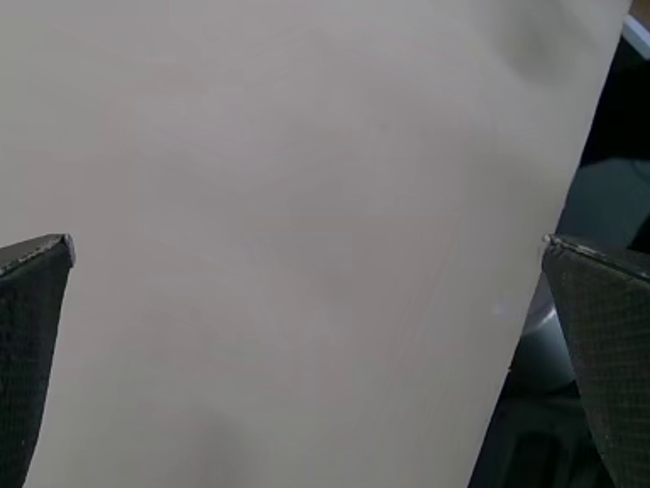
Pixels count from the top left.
Weighing pixel (420,26) against pixel (165,124) for camera distance, the nearer is pixel (165,124).
Measured from the camera, the closer of pixel (237,90) and pixel (645,260) is pixel (645,260).
From where the picture was taken, pixel (358,78) is about 0.201 meters away.
